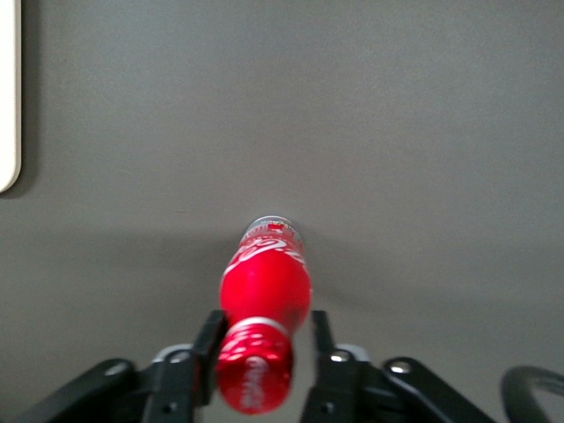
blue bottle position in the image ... Blue bottle not found.
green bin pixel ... Not visible.
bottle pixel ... (266, 282)
